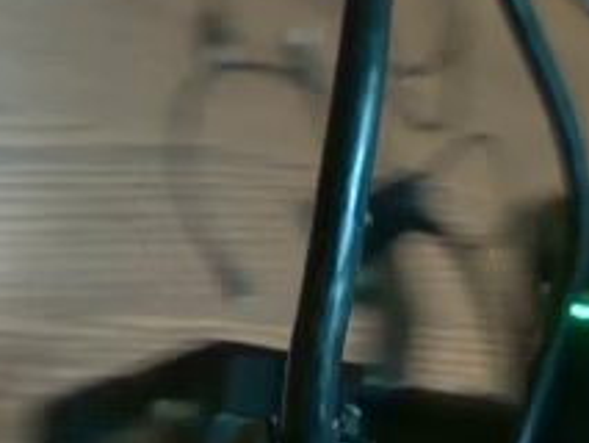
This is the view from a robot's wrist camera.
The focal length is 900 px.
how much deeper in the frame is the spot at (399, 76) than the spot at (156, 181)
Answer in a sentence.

Relative to the spot at (156, 181), the spot at (399, 76) is further back by 191 mm.

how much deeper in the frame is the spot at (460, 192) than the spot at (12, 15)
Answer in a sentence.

Relative to the spot at (12, 15), the spot at (460, 192) is further back by 270 mm.

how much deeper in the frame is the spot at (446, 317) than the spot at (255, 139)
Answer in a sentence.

Relative to the spot at (255, 139), the spot at (446, 317) is further back by 108 mm.

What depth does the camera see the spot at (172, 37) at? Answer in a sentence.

The photo places the spot at (172, 37) at a depth of 626 mm.

